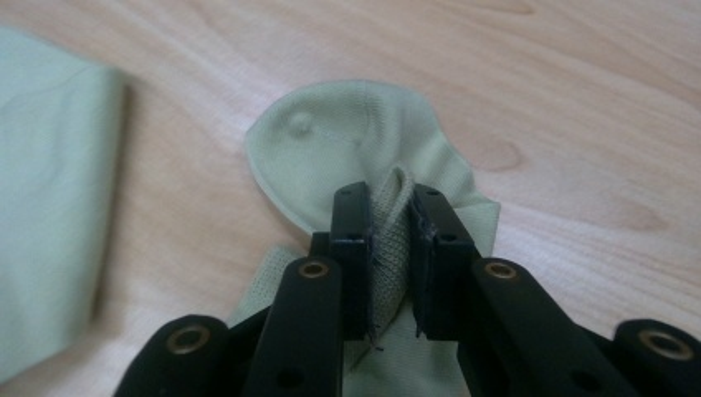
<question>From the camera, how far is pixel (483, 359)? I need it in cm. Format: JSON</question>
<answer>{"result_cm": 6.2}</answer>
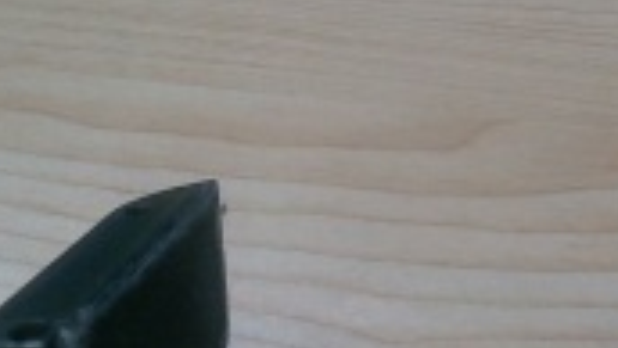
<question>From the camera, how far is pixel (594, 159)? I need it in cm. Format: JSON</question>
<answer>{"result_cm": 17.3}</answer>
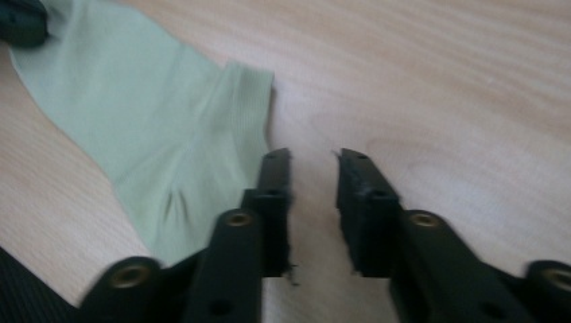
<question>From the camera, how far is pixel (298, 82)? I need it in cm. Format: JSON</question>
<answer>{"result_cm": 15.3}</answer>
